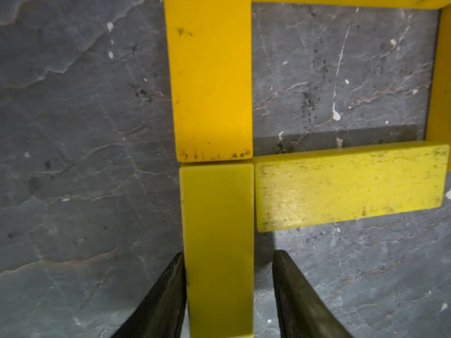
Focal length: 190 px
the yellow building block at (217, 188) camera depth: 7.6 cm
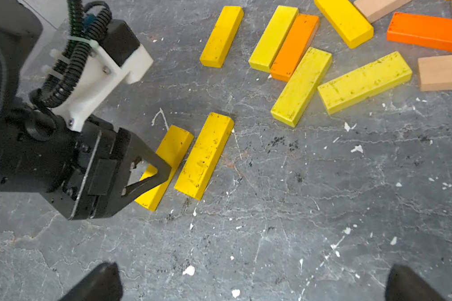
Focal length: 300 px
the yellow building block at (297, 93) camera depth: 32.7 cm
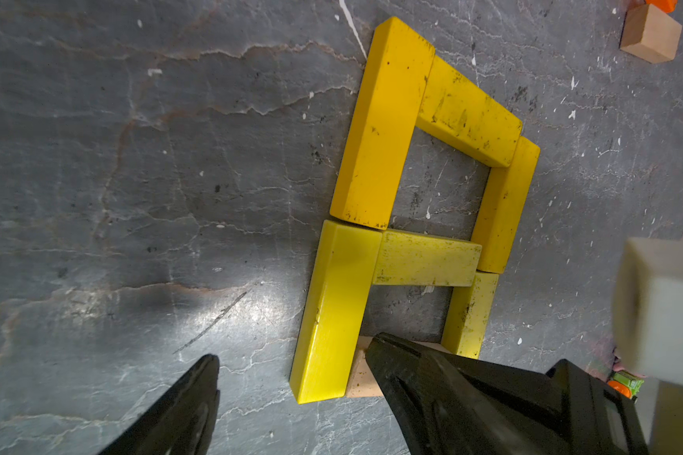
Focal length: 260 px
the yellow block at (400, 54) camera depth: 12.2 cm
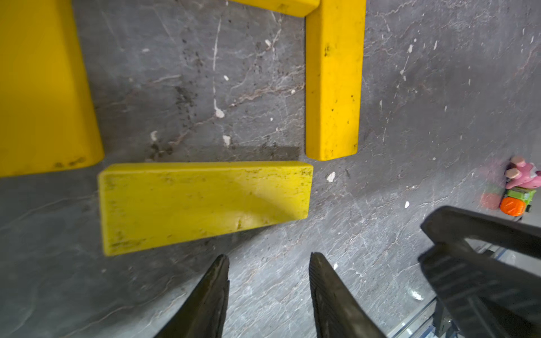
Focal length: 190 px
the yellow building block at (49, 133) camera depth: 5.3 cm
